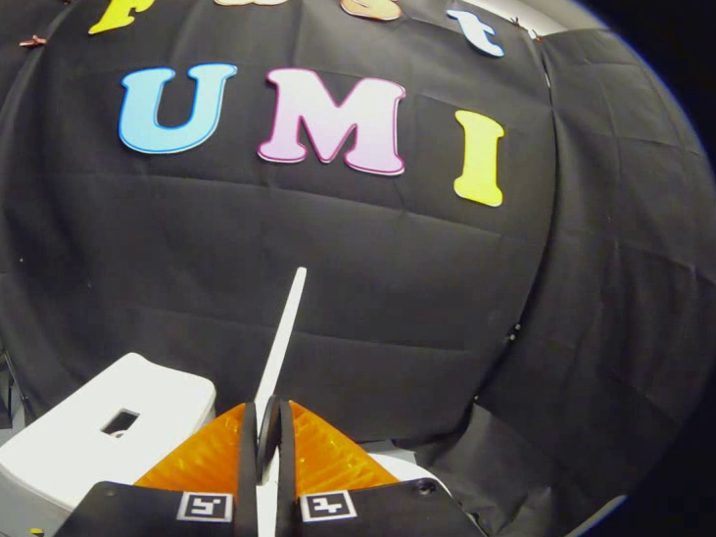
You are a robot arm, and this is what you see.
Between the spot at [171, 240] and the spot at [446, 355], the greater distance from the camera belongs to the spot at [446, 355].
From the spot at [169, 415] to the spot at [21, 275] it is 94 centimetres.
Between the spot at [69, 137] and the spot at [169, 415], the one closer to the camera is the spot at [169, 415].
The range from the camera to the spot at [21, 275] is 63 centimetres.
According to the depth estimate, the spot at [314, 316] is 81 centimetres from the camera.
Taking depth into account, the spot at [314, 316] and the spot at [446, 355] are 42 centimetres apart.
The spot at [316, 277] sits 79 centimetres from the camera.
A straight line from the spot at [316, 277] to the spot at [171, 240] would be 39 centimetres long.
